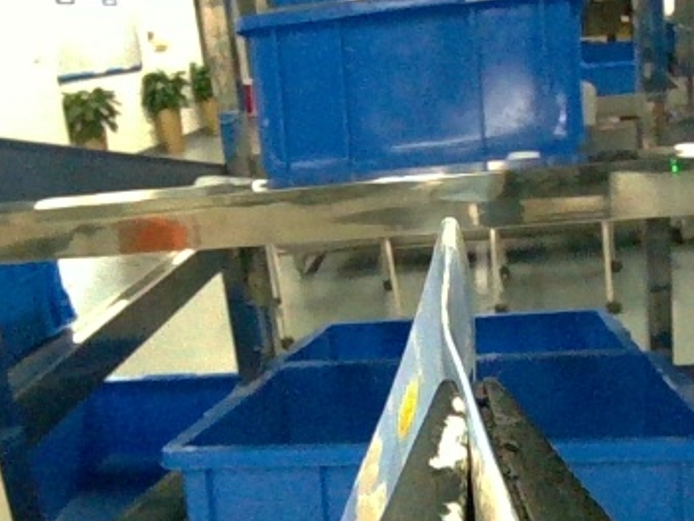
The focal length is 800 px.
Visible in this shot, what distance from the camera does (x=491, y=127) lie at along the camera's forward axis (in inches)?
30.29

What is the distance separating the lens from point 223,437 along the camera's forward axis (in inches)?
31.36

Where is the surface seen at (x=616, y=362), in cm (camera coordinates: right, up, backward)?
(31.7, -11.9, -92.0)

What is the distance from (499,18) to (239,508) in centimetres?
50.7

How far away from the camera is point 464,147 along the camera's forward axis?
77.7 centimetres

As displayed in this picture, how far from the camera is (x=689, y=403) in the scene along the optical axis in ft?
2.273

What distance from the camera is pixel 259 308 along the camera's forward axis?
4.446ft

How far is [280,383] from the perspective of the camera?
1000 millimetres

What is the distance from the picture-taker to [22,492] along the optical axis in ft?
2.133

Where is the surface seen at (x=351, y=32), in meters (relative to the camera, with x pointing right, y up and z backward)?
(0.006, 0.228, -0.782)

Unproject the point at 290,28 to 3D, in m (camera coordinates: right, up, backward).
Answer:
(-0.056, 0.235, -0.794)

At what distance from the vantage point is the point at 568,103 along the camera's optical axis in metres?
0.751

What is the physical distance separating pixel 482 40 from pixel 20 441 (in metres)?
0.539

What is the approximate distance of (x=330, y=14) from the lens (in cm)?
76.7

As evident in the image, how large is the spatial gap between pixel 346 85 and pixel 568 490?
743 millimetres
